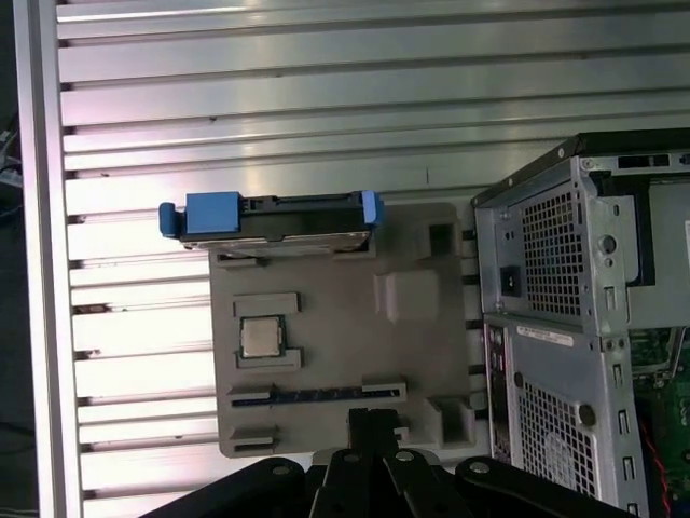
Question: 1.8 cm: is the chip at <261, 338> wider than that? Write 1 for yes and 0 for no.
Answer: 1

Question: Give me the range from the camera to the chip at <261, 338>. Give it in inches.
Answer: It's roughly 14.1 in from the lens.

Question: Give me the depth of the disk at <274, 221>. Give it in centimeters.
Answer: Close to 22.4 cm.

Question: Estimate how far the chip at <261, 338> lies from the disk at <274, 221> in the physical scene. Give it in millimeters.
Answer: The distance is about 161 mm.

